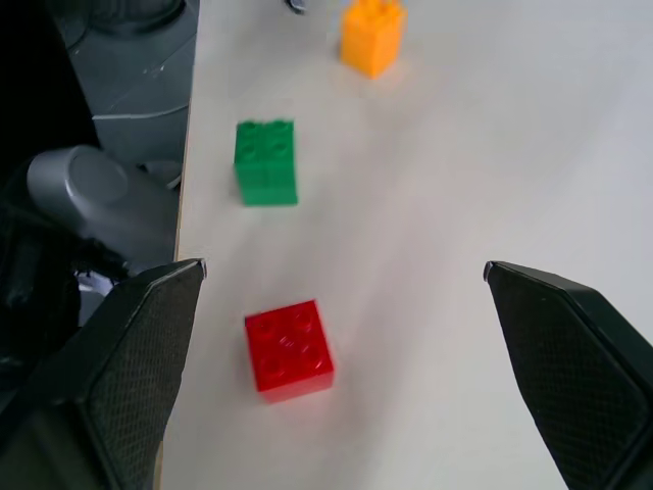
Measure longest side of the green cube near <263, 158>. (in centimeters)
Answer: 4.4 centimeters
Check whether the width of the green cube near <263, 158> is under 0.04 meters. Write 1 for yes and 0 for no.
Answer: 1
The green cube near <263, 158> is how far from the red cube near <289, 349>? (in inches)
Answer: 3.8 inches
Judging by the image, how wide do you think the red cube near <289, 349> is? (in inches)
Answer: 1.2 inches
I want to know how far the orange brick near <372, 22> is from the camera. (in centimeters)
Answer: 25.6 centimeters
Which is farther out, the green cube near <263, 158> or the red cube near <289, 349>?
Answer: The green cube
